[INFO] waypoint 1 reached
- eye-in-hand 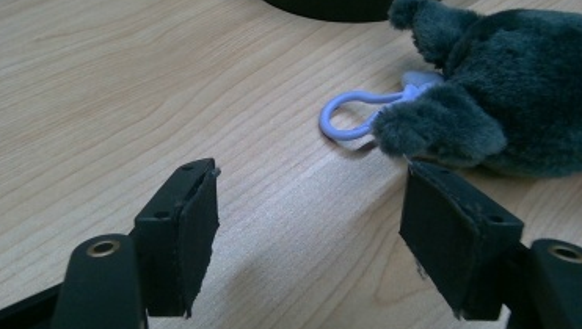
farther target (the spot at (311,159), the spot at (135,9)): The spot at (135,9)
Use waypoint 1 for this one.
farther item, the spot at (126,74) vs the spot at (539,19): The spot at (126,74)
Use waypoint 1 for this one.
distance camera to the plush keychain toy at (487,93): 11.6 cm
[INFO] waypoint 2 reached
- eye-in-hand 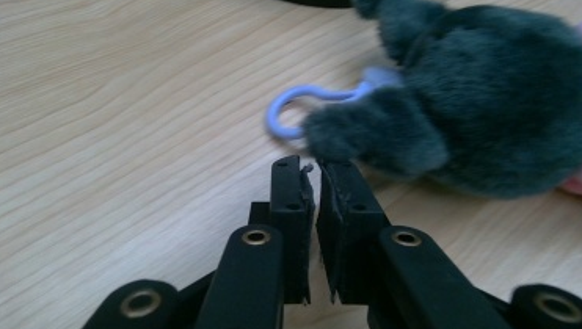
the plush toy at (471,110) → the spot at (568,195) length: 6.8 cm
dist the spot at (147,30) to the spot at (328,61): 9.5 cm
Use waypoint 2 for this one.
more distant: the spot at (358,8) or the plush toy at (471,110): The spot at (358,8)
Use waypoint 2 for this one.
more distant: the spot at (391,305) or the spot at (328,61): The spot at (328,61)
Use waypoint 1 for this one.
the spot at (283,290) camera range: 11.6 cm
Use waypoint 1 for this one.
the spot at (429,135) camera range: 10.9 cm
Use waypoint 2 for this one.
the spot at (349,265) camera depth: 7.6 cm
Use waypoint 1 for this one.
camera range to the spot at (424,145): 10.9 cm
